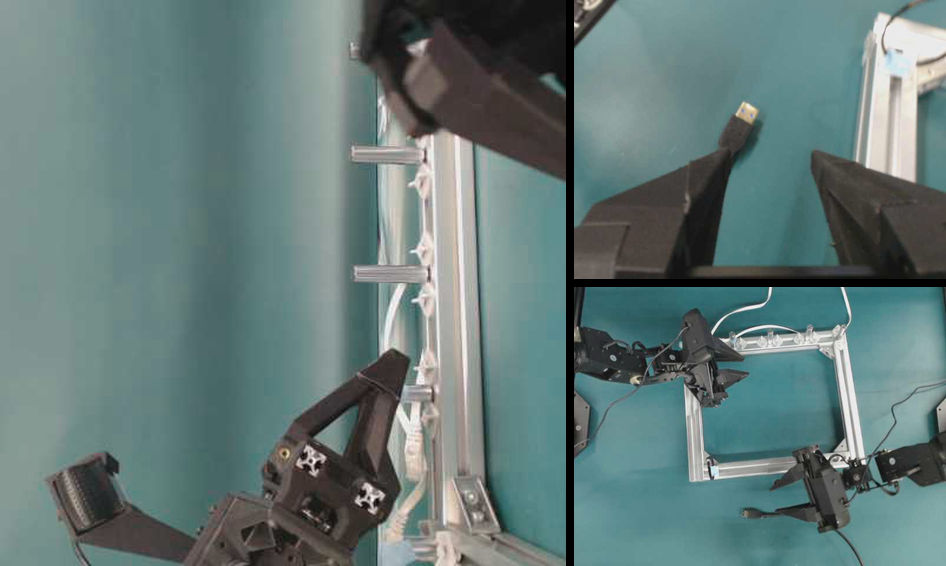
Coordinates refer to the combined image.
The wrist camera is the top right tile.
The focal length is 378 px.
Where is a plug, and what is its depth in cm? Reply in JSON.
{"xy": [747, 113], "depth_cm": 24.2}
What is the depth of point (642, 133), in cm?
23.5
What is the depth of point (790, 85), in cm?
26.7
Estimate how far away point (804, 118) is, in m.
0.255
